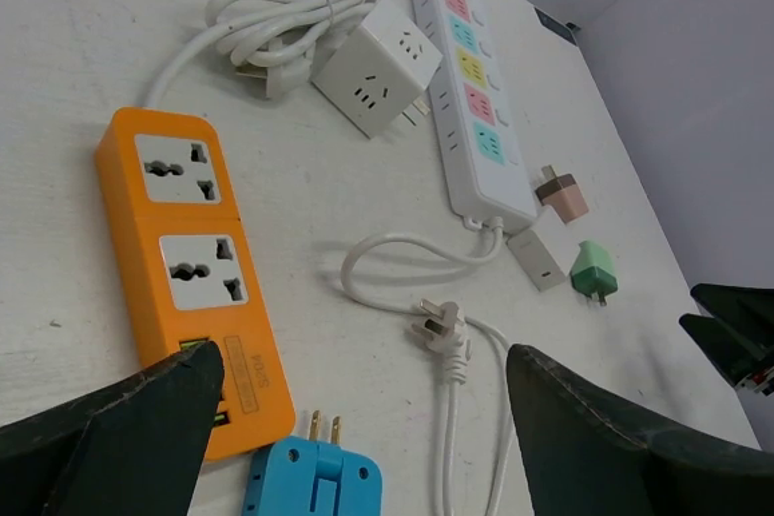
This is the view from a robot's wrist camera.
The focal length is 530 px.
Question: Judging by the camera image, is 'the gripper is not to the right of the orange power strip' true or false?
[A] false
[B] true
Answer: A

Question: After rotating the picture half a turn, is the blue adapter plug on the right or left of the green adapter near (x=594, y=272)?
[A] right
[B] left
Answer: A

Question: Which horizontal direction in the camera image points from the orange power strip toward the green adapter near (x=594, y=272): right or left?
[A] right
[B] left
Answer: A

